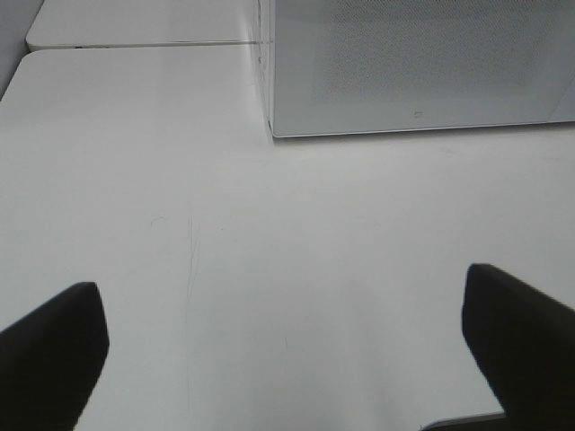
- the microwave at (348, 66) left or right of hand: Right.
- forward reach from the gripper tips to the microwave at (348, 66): 39 cm.
